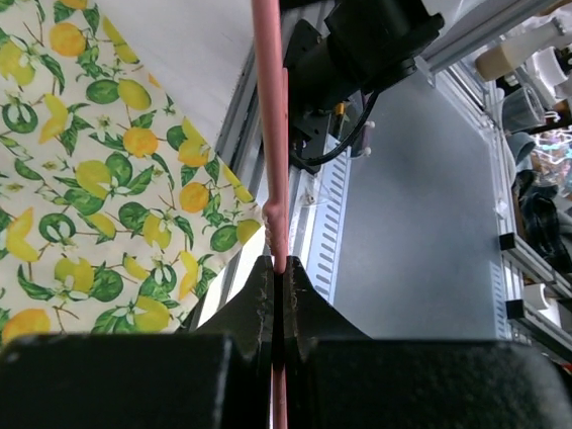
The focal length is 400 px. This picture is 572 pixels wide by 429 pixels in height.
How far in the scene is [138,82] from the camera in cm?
27.7

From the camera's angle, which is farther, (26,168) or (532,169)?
(532,169)

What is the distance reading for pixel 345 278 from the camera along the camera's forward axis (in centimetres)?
38.8

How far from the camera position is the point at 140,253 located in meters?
0.25

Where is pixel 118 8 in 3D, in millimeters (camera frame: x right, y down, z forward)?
(-134, -165, 312)

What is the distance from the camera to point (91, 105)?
253 millimetres

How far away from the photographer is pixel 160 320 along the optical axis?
0.795 ft

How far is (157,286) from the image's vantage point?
247 millimetres

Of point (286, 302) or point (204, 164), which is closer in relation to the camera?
point (286, 302)

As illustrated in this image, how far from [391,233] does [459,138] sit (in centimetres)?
35.7

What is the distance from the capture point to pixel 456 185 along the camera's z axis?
64.3cm

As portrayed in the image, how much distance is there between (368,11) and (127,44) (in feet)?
0.64

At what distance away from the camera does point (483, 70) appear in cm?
93.1

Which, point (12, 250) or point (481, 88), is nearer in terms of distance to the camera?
point (12, 250)

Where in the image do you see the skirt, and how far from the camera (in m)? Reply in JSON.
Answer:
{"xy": [59, 177], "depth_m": 0.234}

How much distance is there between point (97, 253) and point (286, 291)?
17.1cm

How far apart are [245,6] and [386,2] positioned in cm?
17.5

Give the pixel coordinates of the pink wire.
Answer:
[268, 127]

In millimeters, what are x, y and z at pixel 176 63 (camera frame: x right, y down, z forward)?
(-95, -130, 336)
